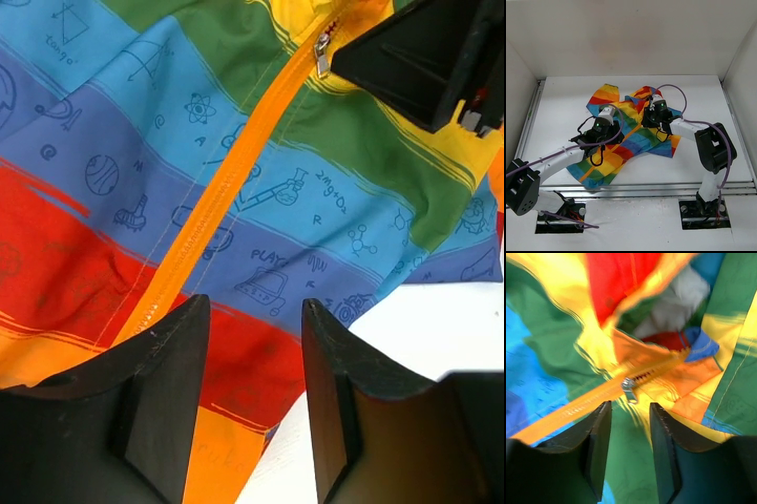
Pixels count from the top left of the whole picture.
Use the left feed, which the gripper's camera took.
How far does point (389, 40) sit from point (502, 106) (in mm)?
66

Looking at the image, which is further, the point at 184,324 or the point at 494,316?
the point at 494,316

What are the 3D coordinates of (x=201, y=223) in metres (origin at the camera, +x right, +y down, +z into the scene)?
(-0.028, -0.016, 0.231)

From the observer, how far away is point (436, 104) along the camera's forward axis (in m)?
0.199

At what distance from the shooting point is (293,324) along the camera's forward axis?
231 millimetres

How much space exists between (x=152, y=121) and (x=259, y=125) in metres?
0.066

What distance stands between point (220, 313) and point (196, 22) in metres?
0.154

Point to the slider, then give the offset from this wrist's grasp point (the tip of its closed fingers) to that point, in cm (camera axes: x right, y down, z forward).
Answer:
(324, 51), offset (4.4, -14.5, 10.6)

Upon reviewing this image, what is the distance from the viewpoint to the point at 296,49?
248 mm

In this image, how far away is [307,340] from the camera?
12.7cm

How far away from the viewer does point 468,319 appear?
1.075ft

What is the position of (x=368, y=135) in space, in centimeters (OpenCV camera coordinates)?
(7.5, -7.5, 26.2)

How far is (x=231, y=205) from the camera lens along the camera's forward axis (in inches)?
9.29

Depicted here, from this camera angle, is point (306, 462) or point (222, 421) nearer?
point (222, 421)

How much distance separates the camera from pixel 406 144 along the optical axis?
271 millimetres

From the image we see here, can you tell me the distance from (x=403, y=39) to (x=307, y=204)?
0.323 feet

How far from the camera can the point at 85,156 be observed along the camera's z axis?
19.0 centimetres

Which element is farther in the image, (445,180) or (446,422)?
(445,180)
